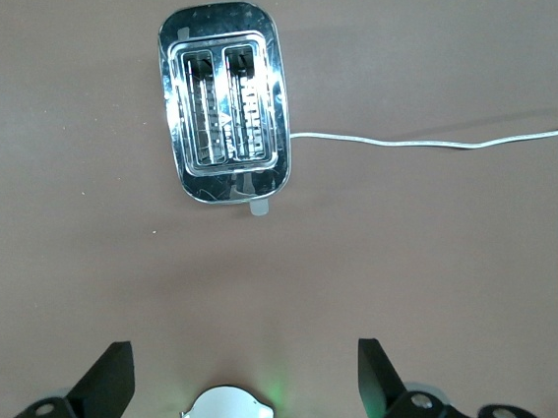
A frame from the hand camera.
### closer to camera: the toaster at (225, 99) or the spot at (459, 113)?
toaster at (225, 99)

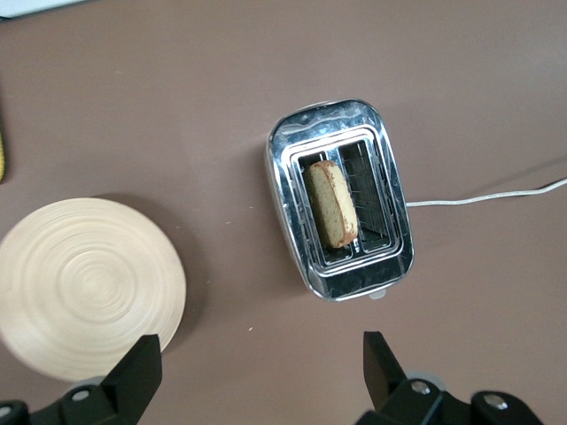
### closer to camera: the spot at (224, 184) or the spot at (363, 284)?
spot at (363, 284)

